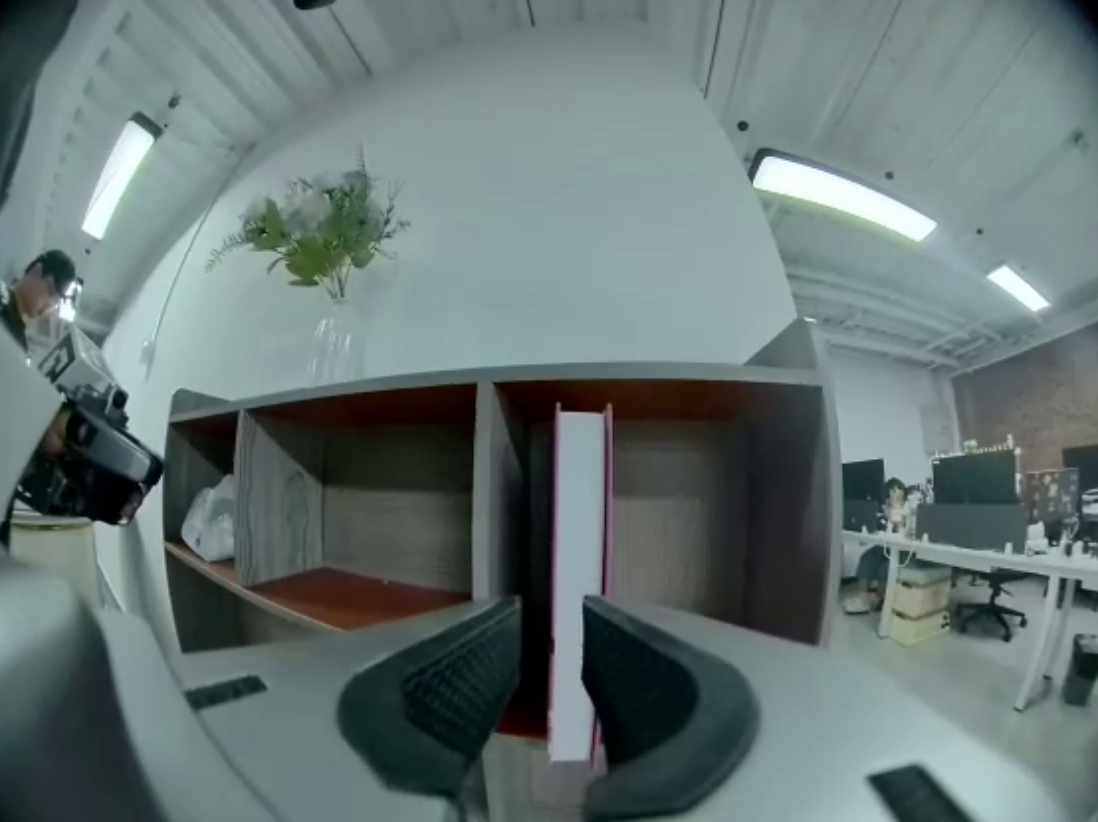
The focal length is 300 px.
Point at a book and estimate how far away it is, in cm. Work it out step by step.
Position in the image: (575, 527)
Edge pixels: (552, 582), (610, 583)
Size in pixels = √((610 - 552)² + (583 - 582)²) = 58 px
Actual size ≈ 3.3 cm
Distance = focal length · actual size / size in pixels = 300 · 3.3 / 58 = 17.1 cm
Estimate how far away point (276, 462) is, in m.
0.294
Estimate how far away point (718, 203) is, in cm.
33.4
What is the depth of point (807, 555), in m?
0.182
